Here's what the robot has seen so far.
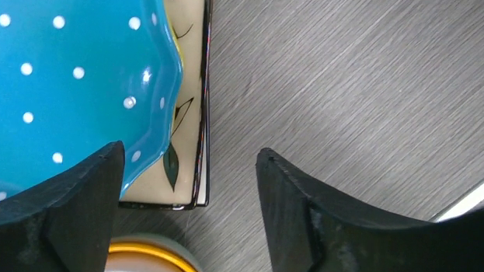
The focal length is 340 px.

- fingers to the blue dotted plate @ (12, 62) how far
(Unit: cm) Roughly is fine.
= 15
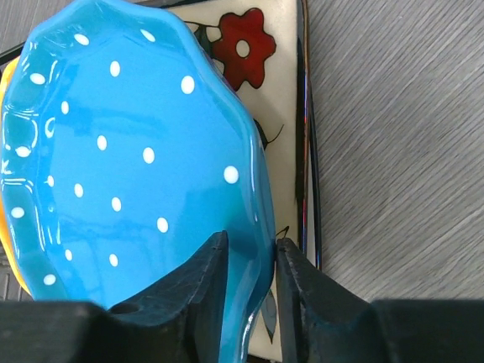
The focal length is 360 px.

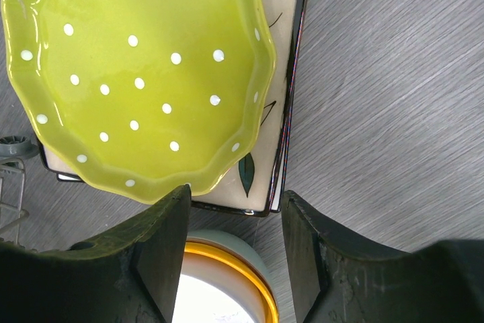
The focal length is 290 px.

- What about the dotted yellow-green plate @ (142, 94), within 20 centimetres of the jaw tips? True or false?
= true
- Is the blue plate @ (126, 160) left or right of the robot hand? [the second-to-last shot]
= left
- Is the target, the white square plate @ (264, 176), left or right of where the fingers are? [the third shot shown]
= right
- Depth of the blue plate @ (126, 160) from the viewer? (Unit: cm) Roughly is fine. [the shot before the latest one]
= 18
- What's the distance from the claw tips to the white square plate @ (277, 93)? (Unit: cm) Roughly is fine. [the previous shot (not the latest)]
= 8
